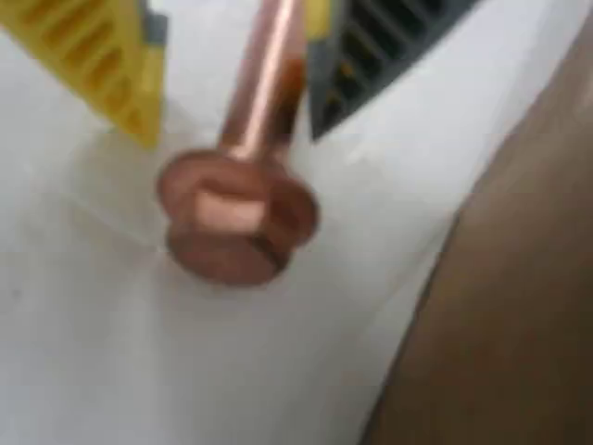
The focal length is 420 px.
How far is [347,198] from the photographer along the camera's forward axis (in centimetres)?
11.5

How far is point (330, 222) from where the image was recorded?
4.60 inches

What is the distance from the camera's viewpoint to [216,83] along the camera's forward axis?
0.112 metres

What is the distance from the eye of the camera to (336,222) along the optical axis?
11.6 centimetres

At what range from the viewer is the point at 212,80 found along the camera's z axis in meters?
0.112

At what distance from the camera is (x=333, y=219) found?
11.6 centimetres

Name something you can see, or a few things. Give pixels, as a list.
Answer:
- white mat [111, 353]

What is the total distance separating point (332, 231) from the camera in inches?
4.62

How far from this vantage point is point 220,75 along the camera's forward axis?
0.365 feet

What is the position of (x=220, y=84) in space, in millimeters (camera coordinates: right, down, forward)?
(-17, -35, 112)
